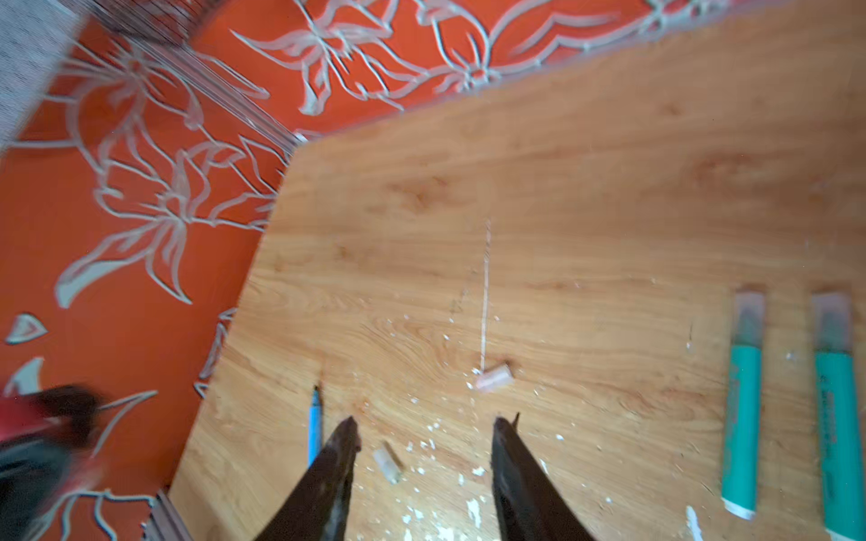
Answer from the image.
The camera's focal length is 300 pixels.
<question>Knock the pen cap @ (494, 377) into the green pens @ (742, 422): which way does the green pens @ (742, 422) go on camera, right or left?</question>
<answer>Right</answer>
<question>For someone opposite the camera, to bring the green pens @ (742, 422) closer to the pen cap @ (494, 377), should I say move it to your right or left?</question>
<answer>Right</answer>
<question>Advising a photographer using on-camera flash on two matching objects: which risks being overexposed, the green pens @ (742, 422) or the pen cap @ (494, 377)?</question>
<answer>The green pens</answer>
